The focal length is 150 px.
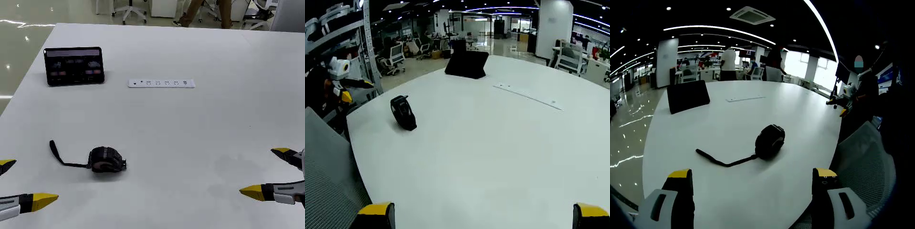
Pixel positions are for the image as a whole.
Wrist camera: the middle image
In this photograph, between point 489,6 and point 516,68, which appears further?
point 489,6

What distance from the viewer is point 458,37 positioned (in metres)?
5.130

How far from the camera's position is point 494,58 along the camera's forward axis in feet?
3.721

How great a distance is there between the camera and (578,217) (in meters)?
0.057

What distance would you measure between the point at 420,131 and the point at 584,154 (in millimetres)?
446

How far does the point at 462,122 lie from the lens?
42.7cm

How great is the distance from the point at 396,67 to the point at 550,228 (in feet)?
15.199

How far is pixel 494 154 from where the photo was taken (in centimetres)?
31.2

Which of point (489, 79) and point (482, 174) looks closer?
point (482, 174)

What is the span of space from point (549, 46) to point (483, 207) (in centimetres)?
579.4

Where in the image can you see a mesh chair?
(315, 180)

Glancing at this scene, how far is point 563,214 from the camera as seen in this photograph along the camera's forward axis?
6.55 inches

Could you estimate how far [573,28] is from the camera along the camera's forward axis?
3751 millimetres

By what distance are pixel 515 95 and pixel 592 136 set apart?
0.318 metres

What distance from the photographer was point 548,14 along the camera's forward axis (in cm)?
374.8

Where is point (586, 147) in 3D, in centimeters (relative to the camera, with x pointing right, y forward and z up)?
(33.4, 28.0, -7.6)

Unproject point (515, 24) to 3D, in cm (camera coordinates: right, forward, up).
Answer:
(220.6, 513.0, 384.9)

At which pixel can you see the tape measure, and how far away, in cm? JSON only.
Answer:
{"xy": [403, 111], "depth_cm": 40.7}

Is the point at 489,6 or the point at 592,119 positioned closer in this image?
the point at 592,119
